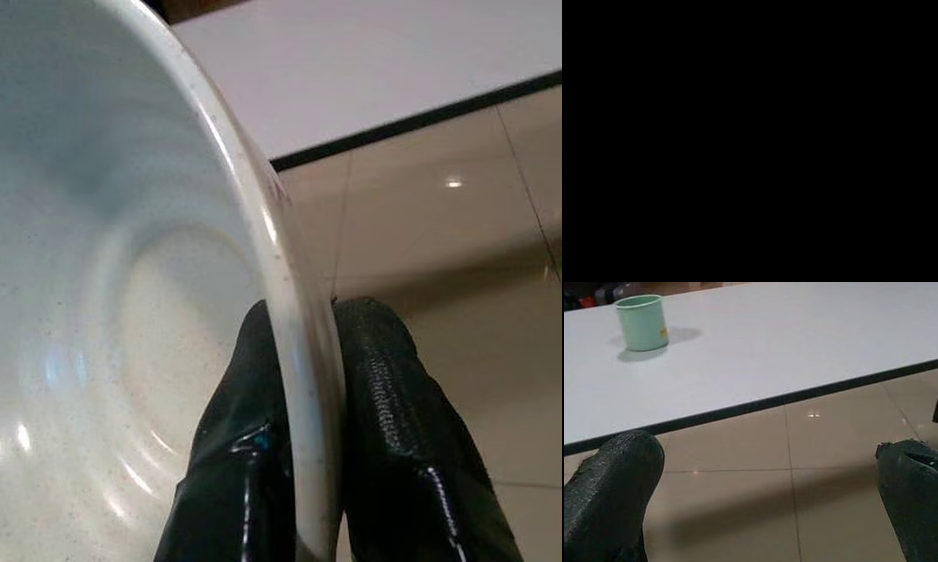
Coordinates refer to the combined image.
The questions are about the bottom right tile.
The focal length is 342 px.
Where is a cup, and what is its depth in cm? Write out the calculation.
Location: (643, 321)
Edges: (622, 326), (664, 319)
Span in the image = √((664 − 622)² + (326 − 319)²) = 43 px
Physical span ≈ 6.4 cm
Distance = focal length × physical span ÷ span in the image = 342 × 6.4 ÷ 43 = 50.9 cm
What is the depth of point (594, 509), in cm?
6.4
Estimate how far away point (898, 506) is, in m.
0.089
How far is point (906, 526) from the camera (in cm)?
8.5
